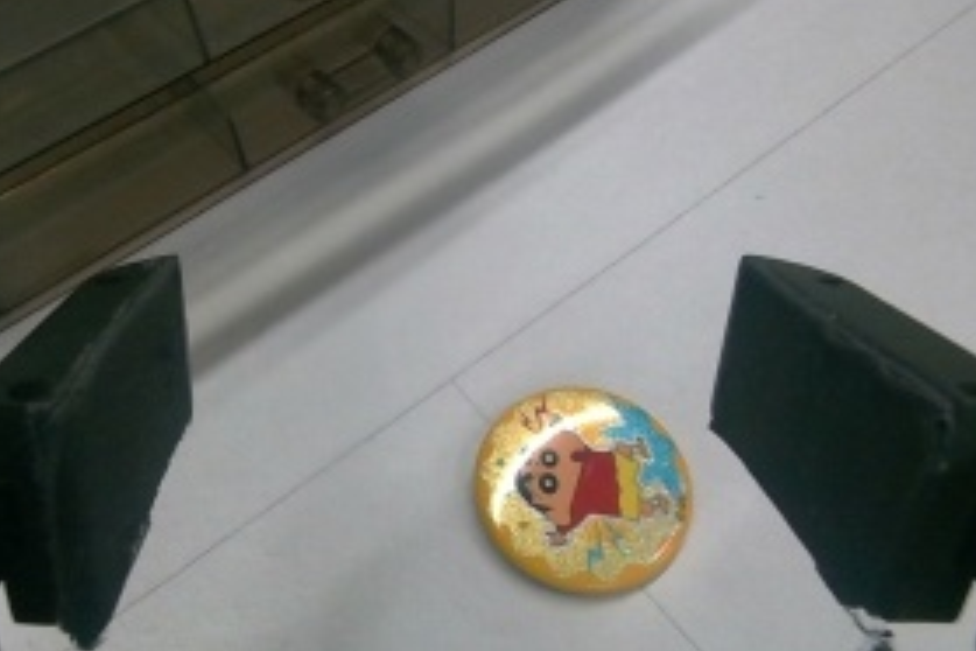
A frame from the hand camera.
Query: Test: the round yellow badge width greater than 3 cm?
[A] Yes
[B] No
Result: [A]
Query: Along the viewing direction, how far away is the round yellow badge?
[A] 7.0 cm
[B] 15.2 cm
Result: [B]
